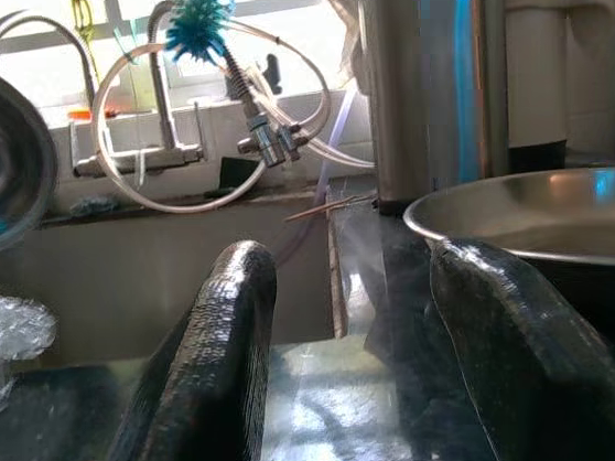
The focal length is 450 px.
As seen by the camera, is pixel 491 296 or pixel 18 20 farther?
pixel 18 20

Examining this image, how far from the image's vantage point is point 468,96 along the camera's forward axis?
13.89 inches

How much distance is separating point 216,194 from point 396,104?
1.061 feet

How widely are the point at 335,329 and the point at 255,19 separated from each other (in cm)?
55.9

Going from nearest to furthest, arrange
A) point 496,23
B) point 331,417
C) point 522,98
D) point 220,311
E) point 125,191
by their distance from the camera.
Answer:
point 220,311
point 331,417
point 496,23
point 522,98
point 125,191

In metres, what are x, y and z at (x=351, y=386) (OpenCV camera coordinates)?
(0.016, 0.056, 0.159)

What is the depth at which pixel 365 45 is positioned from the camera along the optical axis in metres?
0.383

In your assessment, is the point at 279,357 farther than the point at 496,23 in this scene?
No

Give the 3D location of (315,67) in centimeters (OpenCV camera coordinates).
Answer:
(0.9, -19.0, 51.1)

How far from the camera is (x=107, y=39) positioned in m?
0.644

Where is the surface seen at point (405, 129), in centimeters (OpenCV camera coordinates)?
(8.3, -8.6, 37.4)

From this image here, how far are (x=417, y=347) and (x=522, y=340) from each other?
0.120 m

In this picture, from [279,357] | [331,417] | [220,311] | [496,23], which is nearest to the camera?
[220,311]

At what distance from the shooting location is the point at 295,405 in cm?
15.3

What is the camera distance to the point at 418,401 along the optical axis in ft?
0.480

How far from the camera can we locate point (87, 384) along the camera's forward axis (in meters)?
0.181

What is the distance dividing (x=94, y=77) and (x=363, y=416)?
2.035 feet

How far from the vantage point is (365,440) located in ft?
0.436

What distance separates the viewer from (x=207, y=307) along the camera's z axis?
7.0 cm

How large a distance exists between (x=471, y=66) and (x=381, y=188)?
123 millimetres

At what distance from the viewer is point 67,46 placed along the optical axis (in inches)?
25.35

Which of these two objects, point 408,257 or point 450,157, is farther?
point 450,157

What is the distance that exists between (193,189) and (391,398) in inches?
21.80
